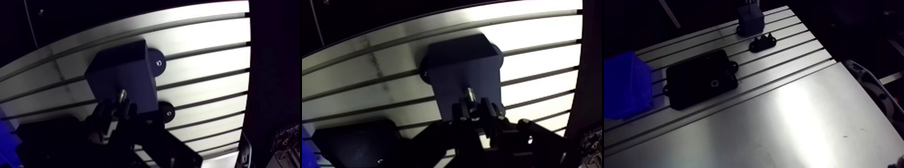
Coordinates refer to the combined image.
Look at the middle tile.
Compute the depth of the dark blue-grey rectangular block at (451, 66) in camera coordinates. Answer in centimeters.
19.3 cm
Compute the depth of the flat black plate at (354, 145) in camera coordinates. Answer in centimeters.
33.2 cm
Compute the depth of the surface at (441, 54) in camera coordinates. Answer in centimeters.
21.5 cm
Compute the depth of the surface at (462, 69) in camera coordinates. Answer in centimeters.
19.5 cm
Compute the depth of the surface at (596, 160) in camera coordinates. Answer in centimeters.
169.1 cm
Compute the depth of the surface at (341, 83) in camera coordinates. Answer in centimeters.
26.9 cm
